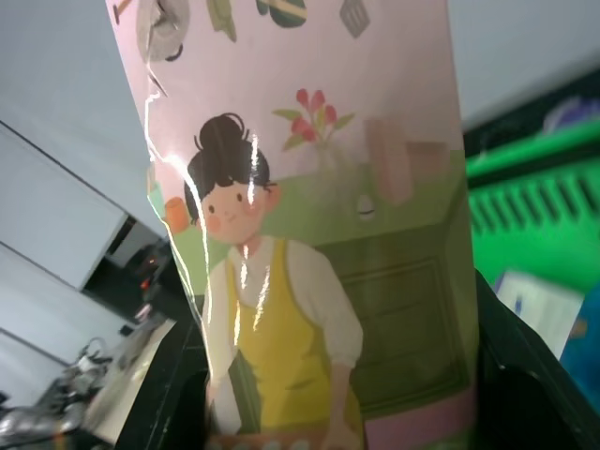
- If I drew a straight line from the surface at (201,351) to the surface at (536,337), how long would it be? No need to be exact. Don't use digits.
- six centimetres
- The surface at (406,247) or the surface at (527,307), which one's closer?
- the surface at (406,247)
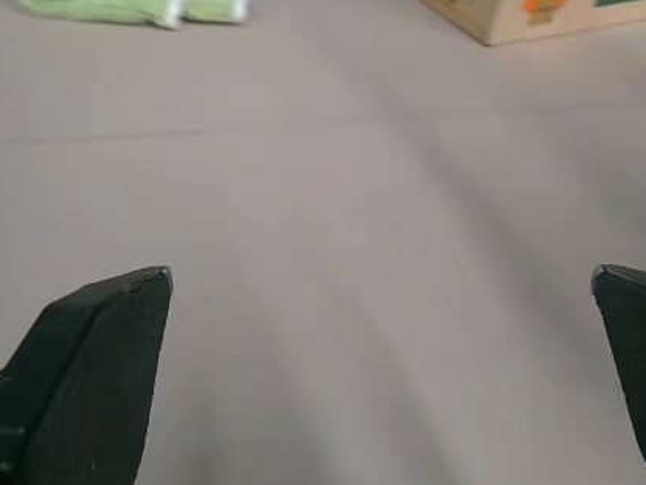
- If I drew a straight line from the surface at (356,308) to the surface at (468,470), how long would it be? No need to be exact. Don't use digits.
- seven centimetres
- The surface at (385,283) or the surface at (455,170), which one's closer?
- the surface at (385,283)
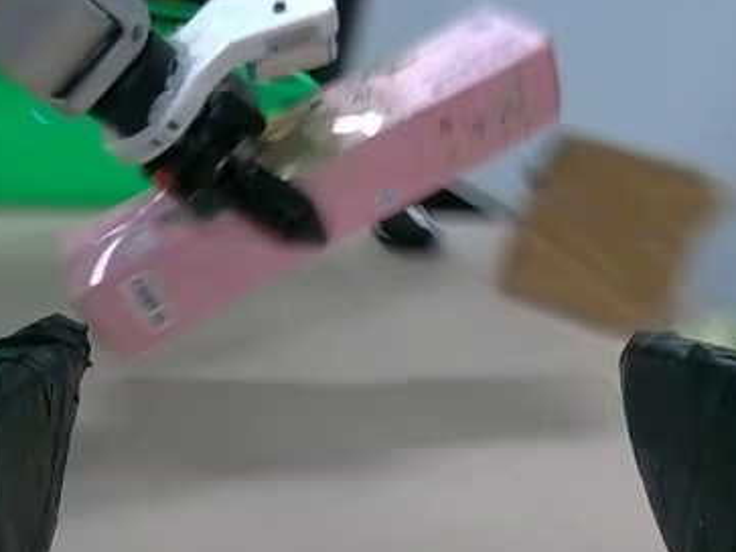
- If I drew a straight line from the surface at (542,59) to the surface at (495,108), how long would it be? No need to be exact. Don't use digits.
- four centimetres
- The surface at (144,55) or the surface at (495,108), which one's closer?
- the surface at (144,55)
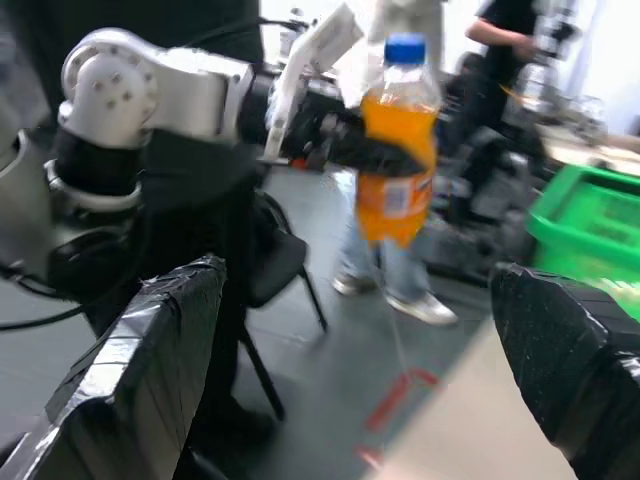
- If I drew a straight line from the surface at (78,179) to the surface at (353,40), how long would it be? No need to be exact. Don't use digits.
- twenty-four centimetres
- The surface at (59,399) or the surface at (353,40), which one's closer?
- the surface at (59,399)
